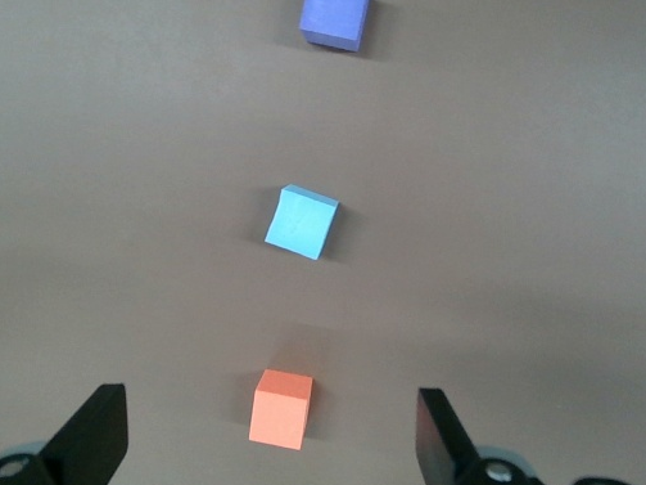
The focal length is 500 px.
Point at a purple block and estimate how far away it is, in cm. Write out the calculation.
Position in the image: (335, 8)
Edge pixels: (304, 4), (365, 16)
Size in pixels = sqrt((365 - 304)**2 + (16 - 4)**2) = 62 px
Actual size ~ 6.3 cm
Depth = focal length * actual size / size in pixels = 500 * 6.3 / 62 = 50.8 cm
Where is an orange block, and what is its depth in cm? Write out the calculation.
Position in the image: (283, 409)
Edge pixels: (274, 445), (286, 373)
Size in pixels = sqrt((286 - 274)**2 + (445 - 373)**2) = 73 px
Actual size ~ 8.2 cm
Depth = focal length * actual size / size in pixels = 500 * 8.2 / 73 = 56.2 cm
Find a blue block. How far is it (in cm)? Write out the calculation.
Position in the image: (302, 223)
Edge pixels: (291, 252), (312, 192)
Size in pixels = sqrt((312 - 291)**2 + (252 - 192)**2) = 64 px
Actual size ~ 6.7 cm
Depth = focal length * actual size / size in pixels = 500 * 6.7 / 64 = 52.3 cm
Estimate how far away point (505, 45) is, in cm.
53.5
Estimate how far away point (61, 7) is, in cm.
58.5
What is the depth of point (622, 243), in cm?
54.9
